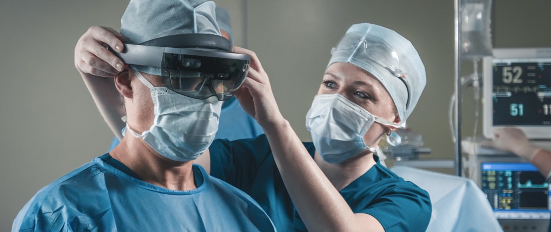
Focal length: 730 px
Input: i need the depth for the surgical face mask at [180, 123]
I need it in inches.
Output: 40.8 inches.
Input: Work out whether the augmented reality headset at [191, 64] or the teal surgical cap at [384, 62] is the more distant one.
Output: The teal surgical cap is further.
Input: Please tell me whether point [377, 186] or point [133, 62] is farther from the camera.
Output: I think point [377, 186].
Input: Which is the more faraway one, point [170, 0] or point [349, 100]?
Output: Point [349, 100] is farther.
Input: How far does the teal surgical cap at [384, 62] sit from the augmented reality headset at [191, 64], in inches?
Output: Around 18.4 inches, point to point.
